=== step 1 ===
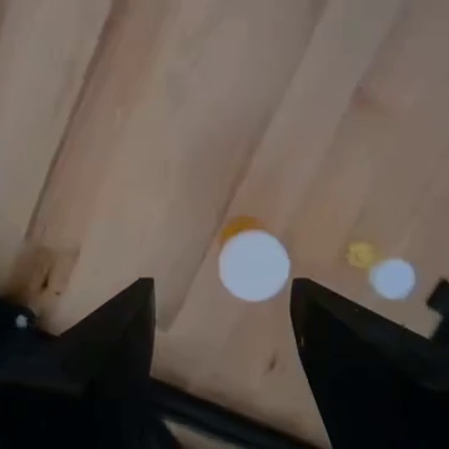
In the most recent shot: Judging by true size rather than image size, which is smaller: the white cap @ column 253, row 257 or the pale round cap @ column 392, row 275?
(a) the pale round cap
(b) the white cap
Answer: a
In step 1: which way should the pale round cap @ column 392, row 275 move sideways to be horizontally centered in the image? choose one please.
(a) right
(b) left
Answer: b
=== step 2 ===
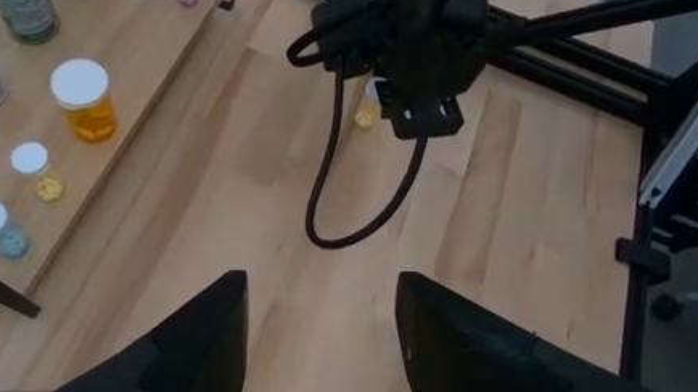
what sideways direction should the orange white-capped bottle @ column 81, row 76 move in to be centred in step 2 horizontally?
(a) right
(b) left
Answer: a
